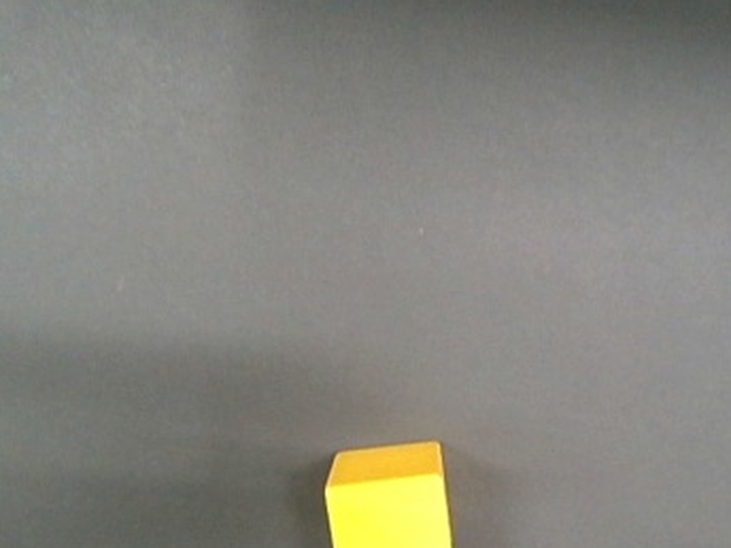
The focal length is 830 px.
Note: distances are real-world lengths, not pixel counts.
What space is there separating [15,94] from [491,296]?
0.230 m

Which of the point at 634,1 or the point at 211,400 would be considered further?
the point at 211,400

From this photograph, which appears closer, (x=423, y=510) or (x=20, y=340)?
(x=423, y=510)

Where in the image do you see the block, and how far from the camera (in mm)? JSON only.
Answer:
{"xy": [387, 515], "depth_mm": 341}

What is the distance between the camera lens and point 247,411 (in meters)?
0.392

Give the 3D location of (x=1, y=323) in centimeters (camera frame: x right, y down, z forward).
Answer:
(-16.9, 2.4, 39.6)

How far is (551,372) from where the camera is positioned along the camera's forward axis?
38.2cm

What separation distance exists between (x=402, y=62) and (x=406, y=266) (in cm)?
9.0

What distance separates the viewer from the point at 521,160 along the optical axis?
37.4 centimetres

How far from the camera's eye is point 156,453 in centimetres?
39.7

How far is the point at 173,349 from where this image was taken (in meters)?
0.392

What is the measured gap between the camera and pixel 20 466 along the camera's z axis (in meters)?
0.402

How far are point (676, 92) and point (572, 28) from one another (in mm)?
54

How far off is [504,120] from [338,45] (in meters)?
0.080

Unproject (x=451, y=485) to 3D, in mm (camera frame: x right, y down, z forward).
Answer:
(42, 103, 390)

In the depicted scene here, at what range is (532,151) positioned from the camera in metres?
0.374

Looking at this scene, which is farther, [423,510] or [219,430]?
[219,430]

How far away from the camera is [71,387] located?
39.7 centimetres
